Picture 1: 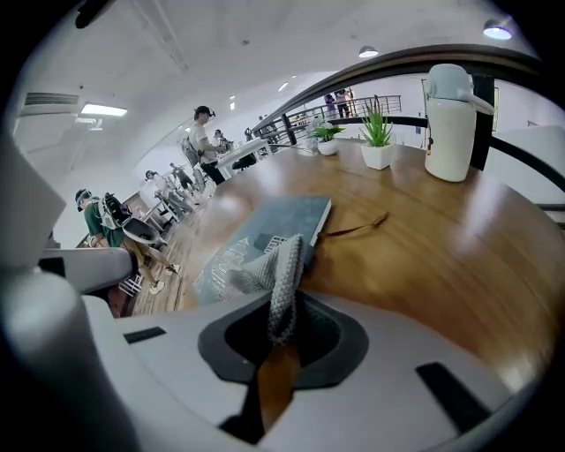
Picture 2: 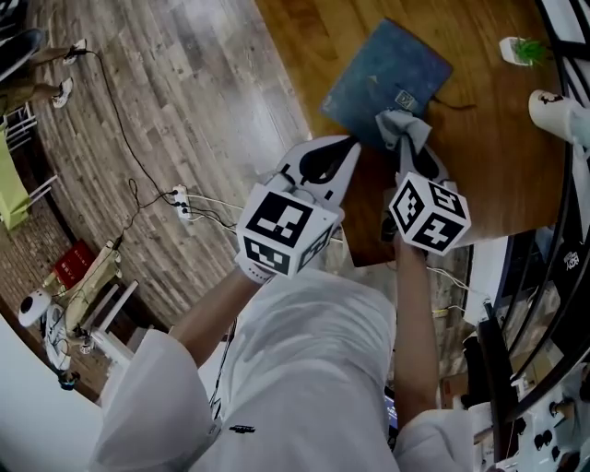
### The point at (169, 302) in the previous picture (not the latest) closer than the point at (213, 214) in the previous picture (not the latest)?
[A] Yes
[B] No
B

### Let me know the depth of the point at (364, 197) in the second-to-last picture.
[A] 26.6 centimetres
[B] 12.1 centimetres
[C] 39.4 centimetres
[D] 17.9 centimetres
D

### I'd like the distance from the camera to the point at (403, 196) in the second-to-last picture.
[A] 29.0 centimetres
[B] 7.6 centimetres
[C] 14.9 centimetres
C

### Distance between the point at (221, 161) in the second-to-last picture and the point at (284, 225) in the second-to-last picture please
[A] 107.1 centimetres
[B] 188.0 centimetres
B

